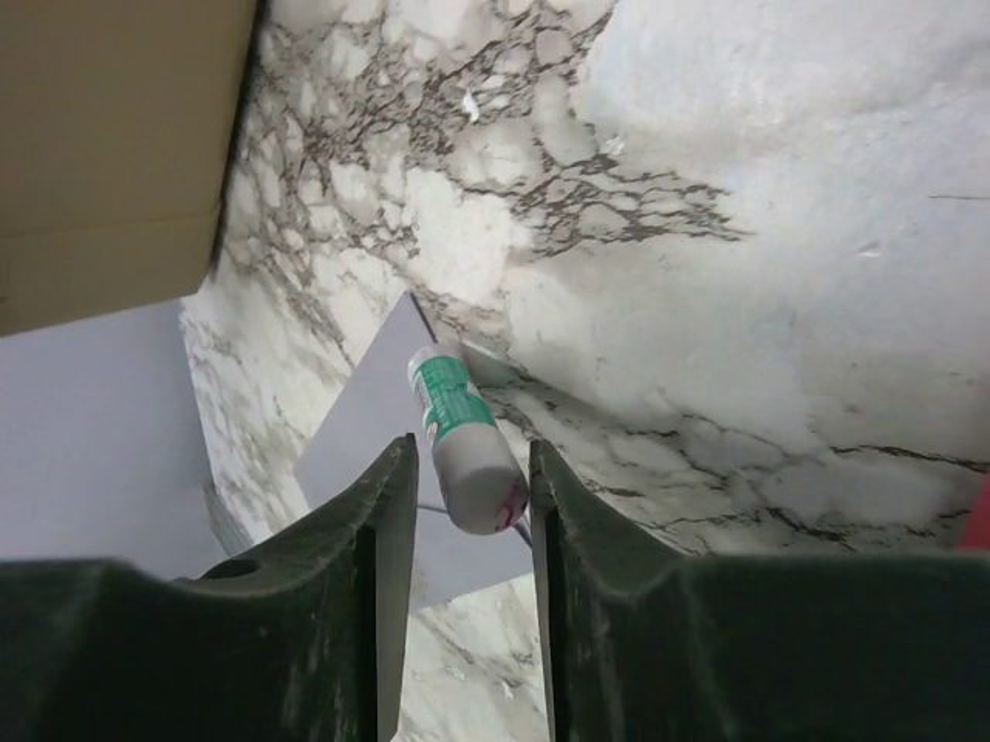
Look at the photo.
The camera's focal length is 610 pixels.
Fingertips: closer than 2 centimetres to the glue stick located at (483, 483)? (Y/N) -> Y
